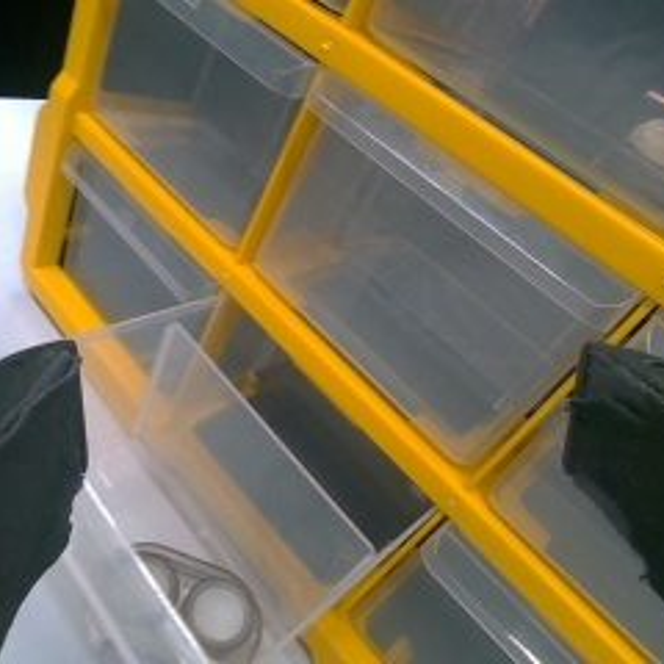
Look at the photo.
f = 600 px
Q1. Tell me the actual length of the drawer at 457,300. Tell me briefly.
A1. Measured end to end, the drawer at 457,300 is approximately 110 millimeters.

